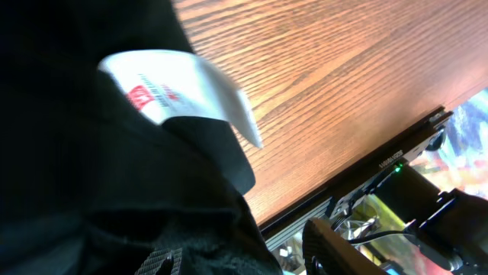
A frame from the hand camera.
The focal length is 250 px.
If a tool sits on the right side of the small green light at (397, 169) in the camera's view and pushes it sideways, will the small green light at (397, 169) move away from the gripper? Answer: no
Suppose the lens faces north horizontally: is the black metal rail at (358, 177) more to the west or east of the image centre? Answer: east
